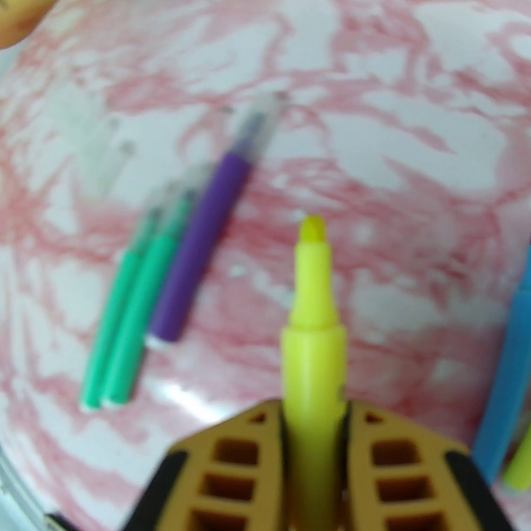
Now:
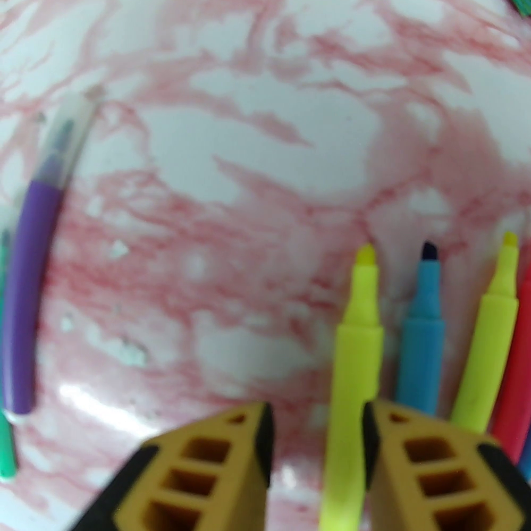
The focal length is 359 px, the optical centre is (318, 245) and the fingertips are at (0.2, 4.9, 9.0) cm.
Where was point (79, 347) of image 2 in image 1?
[244, 290]
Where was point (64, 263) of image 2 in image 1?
[245, 222]
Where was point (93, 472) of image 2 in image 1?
[218, 405]
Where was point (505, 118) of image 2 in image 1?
out of view
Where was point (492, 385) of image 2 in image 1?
out of view
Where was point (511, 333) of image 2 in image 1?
out of view
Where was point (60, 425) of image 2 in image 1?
[200, 357]
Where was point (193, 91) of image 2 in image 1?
[365, 105]
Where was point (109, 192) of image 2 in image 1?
[294, 172]
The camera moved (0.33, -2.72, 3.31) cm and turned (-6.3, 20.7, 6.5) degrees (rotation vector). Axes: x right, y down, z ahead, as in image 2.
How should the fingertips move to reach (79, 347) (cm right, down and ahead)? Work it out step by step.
In image 1: (244, 290)
Lens distortion: too large to triangulate
Depth ≈ 10.3 cm
Right of the camera ≈ -8.8 cm
Down from the camera ≈ 3.7 cm
From the fingertips = (right, down, depth) - fingertips = (-8.8, 3.7, 10.3) - (0.2, 4.9, 9.0) = (-9.0, -1.2, 1.3) cm
Would closing now pinch that exact spot? no
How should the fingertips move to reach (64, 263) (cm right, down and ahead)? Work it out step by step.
In image 1: (245, 222)
Lens distortion: too large to triangulate
Depth ≈ 10.5 cm
Right of the camera ≈ -9.4 cm
Down from the camera ≈ 0.7 cm
From the fingertips = (right, down, depth) - fingertips = (-9.4, 0.7, 10.5) - (0.2, 4.9, 9.0) = (-9.6, -4.2, 1.5) cm
Would closing now pinch that exact spot? no
